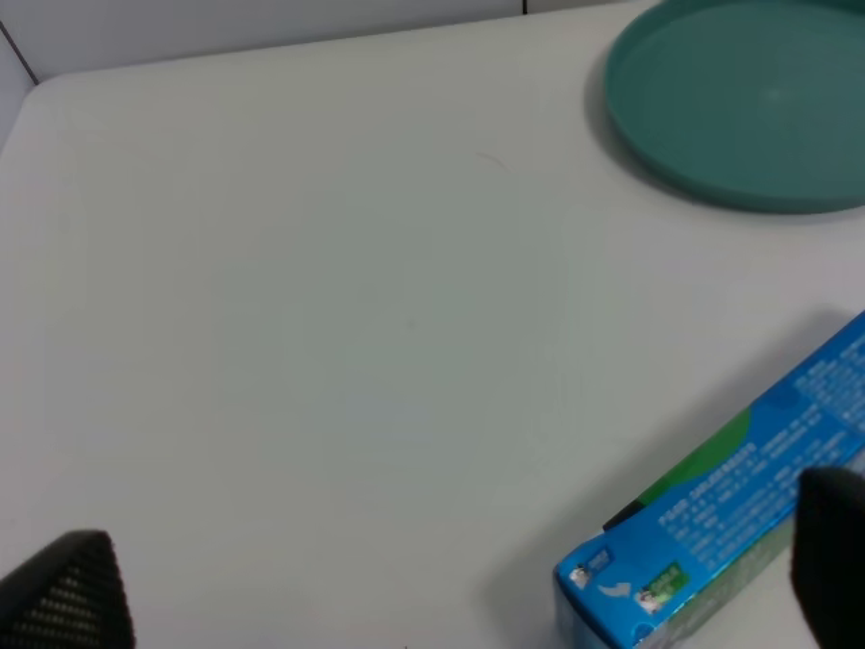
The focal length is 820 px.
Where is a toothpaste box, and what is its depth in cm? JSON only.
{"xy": [698, 534], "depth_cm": 32.4}
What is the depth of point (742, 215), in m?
0.50
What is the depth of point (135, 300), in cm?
51.5
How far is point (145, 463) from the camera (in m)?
0.44
